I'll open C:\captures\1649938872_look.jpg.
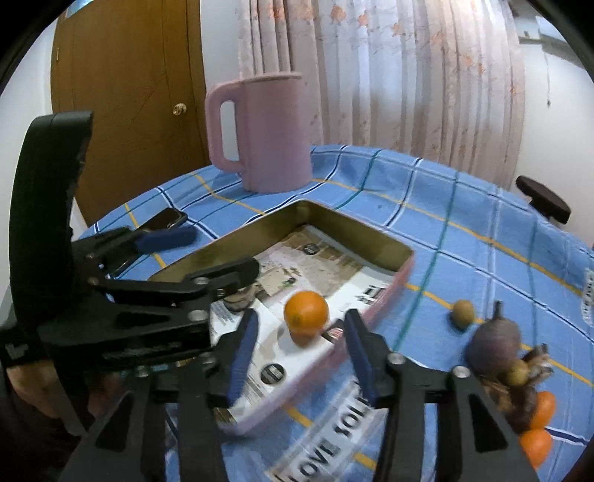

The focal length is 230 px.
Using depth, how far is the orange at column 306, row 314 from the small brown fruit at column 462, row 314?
approx. 5.5in
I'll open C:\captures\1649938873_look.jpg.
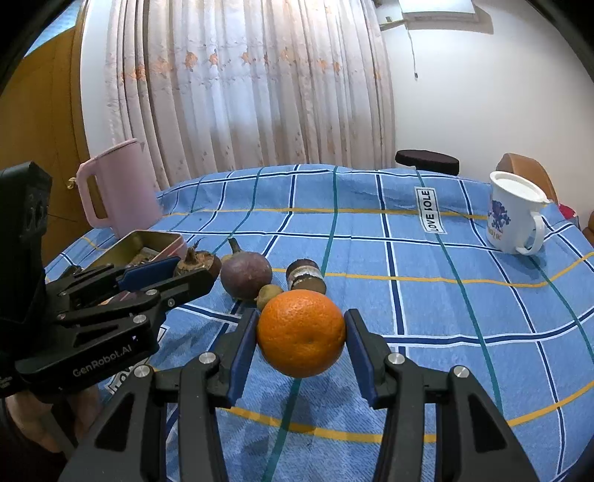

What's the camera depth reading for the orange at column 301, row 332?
approx. 4.0in
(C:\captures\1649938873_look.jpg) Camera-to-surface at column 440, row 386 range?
approx. 2.4in
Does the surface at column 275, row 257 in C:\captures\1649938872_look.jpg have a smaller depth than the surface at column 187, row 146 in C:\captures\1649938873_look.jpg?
yep
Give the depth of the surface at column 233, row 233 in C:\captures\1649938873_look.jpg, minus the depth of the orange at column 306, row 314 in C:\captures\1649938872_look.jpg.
7.9in
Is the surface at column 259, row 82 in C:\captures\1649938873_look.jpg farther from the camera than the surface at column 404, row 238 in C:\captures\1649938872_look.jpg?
yep
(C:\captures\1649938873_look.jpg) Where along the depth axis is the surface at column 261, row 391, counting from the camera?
approx. 5.5in
